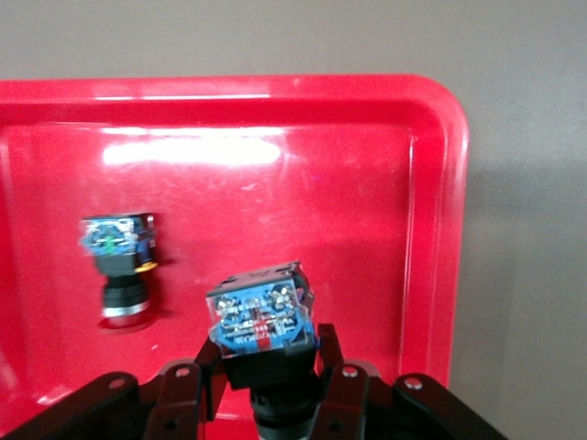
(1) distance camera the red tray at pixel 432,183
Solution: 21.3 cm
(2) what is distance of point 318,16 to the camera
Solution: 22.2 cm
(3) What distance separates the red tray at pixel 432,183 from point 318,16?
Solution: 12.7 cm
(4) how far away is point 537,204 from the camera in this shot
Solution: 23.0 cm
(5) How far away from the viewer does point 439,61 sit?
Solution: 22.1 cm
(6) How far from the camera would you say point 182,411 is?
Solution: 9.0 cm
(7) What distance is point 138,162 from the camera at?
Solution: 24.6 cm
